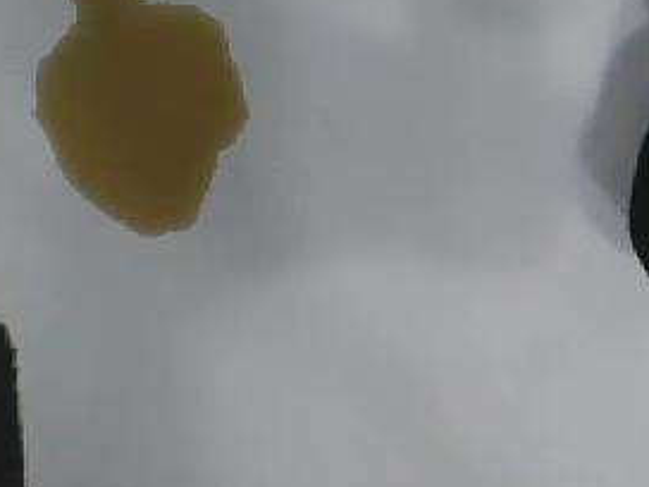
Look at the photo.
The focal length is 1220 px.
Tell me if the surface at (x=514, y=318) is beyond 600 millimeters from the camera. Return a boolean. false
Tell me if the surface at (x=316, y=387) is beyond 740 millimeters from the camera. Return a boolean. false
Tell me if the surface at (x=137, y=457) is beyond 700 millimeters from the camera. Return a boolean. false
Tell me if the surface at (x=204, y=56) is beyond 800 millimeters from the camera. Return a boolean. false
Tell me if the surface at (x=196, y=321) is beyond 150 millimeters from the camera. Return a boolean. true
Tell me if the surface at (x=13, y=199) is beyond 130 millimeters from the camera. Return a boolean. true
